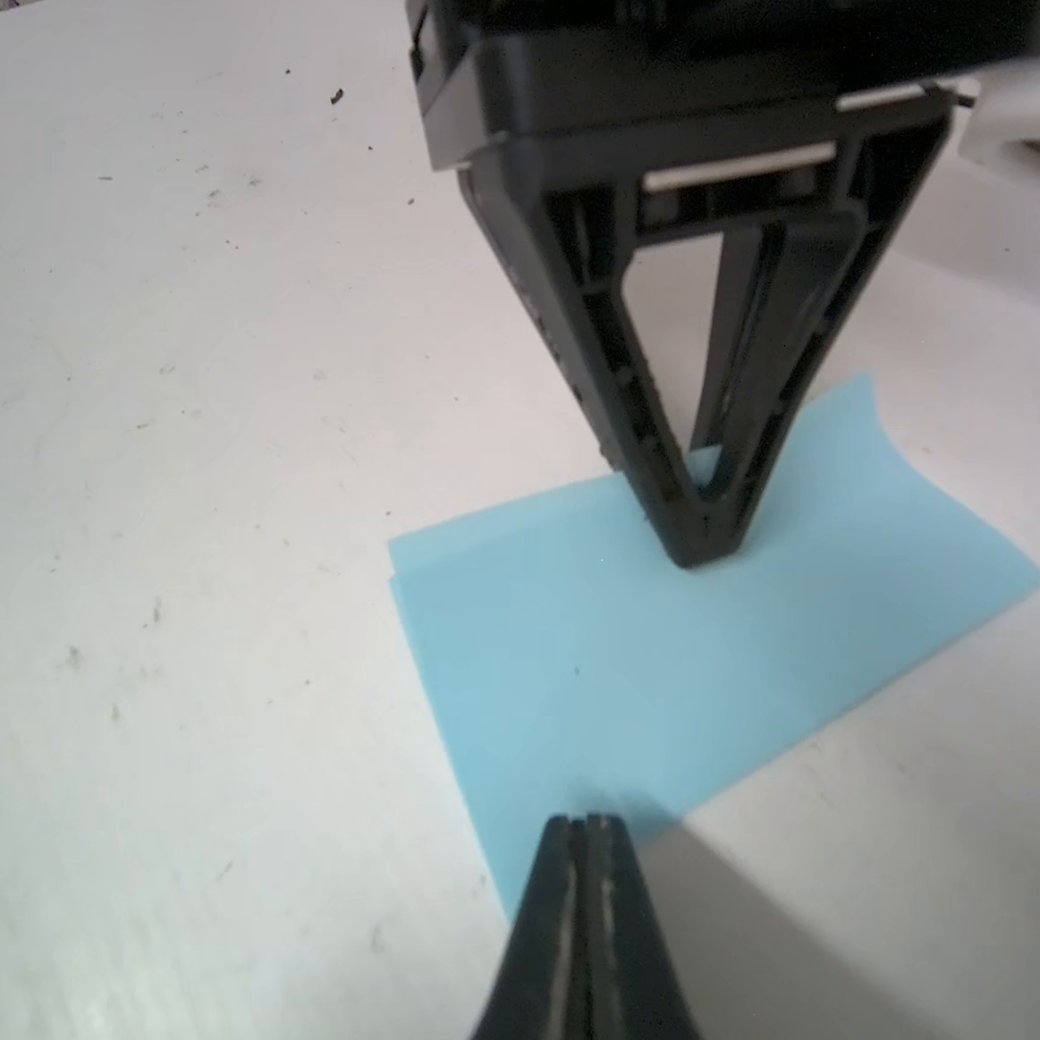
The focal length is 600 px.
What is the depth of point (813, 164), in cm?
8.5
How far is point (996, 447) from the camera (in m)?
0.145
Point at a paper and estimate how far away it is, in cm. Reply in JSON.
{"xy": [623, 678], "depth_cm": 11.8}
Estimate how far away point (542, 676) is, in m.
0.119
